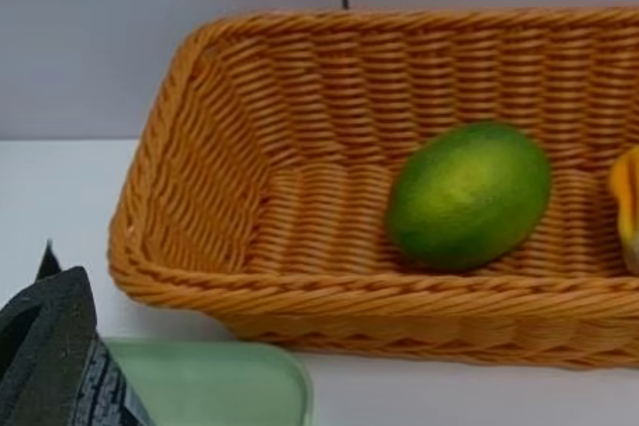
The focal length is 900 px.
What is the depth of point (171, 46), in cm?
50.4
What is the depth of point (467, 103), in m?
0.484
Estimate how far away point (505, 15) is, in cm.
45.7
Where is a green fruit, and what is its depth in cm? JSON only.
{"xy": [474, 181], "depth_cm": 41.2}
